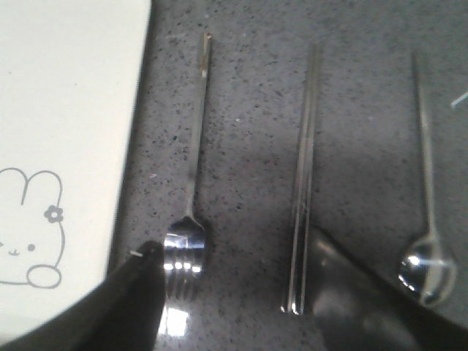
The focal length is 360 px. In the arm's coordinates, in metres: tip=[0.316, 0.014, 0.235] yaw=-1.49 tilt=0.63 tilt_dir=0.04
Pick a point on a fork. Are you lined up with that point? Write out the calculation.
Fork: at (191, 183)
Where the gripper would land if lowered vertically: (234, 266)
Offset right in the picture: about -0.030 m
Offset up in the picture: about 0.056 m
Picture right, in the arm's axes = (cos(yaw), sin(yaw)) = (cos(-1.49), sin(-1.49)) = (0.081, -0.997)
Picture up, in the arm's axes = (-sin(yaw), cos(yaw)) = (0.997, 0.081)
Move = offset right * picture right + offset up * picture up = -0.030 * (0.081, -0.997) + 0.056 * (0.997, 0.081) = (0.053, 0.034) m
New position = tip + move = (0.316, 0.014) + (0.053, 0.034) = (0.369, 0.048) m
Distance to move = sqrt(0.053^2 + 0.034^2) = 0.063 m
Lined up (within 0.02 m)? 0.063 >= 0.02, so no
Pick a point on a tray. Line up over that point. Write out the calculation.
Tray: at (66, 110)
Where the gripper would land if lowered vertically: (234, 266)
Offset right in the picture: about -0.115 m
Offset up in the picture: about 0.106 m
Picture right, in the arm's axes = (cos(yaw), sin(yaw)) = (cos(-1.49), sin(-1.49)) = (0.081, -0.997)
Picture up, in the arm's axes = (-sin(yaw), cos(yaw)) = (0.997, 0.081)
Move = offset right * picture right + offset up * picture up = -0.115 * (0.081, -0.997) + 0.106 * (0.997, 0.081) = (0.096, 0.123) m
New position = tip + move = (0.316, 0.014) + (0.096, 0.123) = (0.412, 0.137) m
Distance to move = sqrt(0.096^2 + 0.123^2) = 0.156 m
Lined up to begin with (within 0.02 m)? 0.156 >= 0.02, so no
